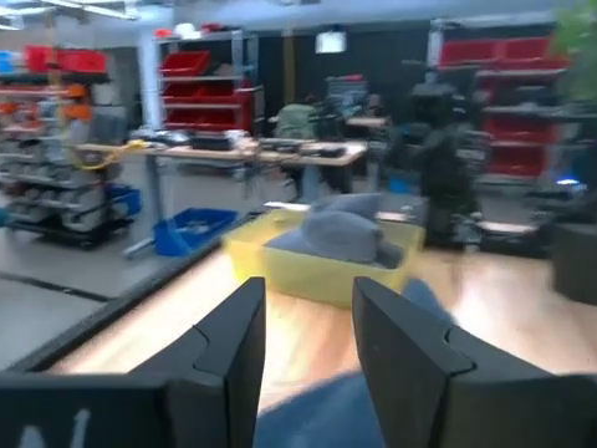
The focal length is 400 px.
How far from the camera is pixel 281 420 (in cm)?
22.4

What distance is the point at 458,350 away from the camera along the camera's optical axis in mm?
66

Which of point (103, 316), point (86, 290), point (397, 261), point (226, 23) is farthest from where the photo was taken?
point (226, 23)

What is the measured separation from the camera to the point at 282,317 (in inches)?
20.05

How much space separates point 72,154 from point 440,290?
2906 millimetres

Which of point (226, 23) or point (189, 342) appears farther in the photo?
point (226, 23)

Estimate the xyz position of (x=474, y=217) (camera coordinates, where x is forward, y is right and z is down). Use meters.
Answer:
(0.758, 0.322, -0.012)

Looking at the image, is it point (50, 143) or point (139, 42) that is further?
point (139, 42)

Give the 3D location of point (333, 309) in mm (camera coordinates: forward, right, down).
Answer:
(533, 45, 112)

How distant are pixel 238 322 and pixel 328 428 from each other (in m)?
0.163

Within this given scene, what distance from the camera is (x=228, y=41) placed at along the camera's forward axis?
4.632 m

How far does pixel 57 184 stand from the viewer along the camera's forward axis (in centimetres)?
290.6

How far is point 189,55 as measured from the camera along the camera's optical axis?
4.764m

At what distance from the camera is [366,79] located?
4.349 meters

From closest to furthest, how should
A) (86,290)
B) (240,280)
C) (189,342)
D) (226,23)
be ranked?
(189,342) → (240,280) → (86,290) → (226,23)

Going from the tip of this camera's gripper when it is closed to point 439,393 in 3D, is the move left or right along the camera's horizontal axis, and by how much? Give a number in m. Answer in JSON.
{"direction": "right", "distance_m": 0.018}

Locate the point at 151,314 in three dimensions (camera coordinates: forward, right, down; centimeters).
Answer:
(51.1, -19.2, 11.8)

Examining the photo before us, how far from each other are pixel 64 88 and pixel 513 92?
11.912 ft

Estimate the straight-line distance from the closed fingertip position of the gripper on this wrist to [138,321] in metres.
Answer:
0.445

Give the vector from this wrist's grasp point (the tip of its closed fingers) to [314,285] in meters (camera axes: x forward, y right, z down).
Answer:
(0.432, 0.016, 0.063)

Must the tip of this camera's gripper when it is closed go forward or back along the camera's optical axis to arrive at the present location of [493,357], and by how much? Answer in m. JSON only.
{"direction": "back", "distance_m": 0.046}

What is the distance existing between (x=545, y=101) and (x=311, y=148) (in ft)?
8.173

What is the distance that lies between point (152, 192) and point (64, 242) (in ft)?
2.884

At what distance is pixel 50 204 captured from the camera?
2979mm

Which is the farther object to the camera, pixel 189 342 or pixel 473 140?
pixel 473 140

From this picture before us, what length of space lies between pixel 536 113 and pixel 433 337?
13.643 feet

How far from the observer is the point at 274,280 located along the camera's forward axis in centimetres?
57.0
